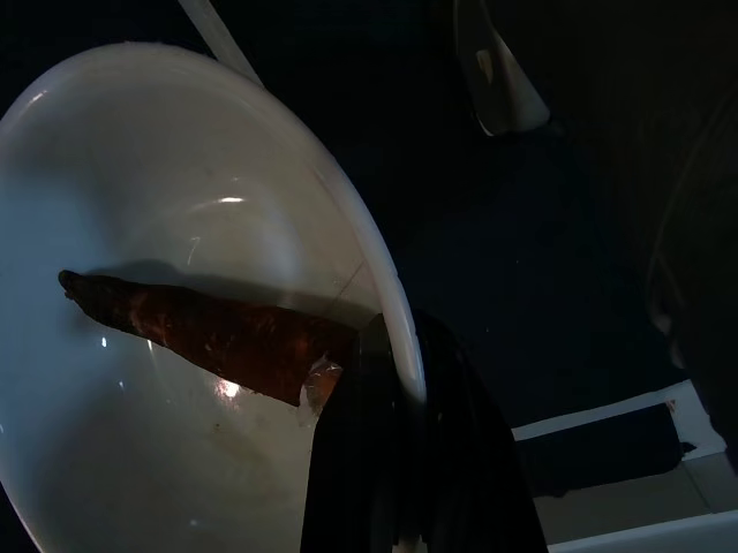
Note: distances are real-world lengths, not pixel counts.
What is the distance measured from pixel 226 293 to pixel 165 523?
0.253ft

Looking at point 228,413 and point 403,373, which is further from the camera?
point 228,413

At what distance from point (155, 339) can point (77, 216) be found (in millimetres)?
44

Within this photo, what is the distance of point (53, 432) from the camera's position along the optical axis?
0.500 feet

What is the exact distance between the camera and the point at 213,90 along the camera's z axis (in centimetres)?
8.4

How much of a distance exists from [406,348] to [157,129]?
0.278ft

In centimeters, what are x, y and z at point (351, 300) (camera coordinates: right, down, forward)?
(-0.5, 0.6, 11.2)

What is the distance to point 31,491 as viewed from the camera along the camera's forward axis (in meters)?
0.15

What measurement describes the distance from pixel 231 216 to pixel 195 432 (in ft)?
0.25

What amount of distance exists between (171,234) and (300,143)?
0.08 metres

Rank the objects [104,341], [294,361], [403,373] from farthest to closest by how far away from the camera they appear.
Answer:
1. [104,341]
2. [294,361]
3. [403,373]

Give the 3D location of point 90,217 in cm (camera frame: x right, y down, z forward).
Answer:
(-8.6, -1.7, 14.2)

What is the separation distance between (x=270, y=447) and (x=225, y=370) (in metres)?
0.03

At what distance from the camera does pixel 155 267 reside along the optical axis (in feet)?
0.48

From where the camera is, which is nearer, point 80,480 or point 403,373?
point 403,373

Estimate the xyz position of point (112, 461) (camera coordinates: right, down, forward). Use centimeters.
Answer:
(-8.7, 6.2, 15.5)

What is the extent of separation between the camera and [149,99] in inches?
4.00

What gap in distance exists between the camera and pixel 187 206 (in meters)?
0.14

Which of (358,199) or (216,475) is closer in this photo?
(358,199)

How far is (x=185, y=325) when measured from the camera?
0.14 metres

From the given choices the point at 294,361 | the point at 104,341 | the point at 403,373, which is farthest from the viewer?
the point at 104,341

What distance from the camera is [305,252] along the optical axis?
0.12 m

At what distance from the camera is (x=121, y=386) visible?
0.16m
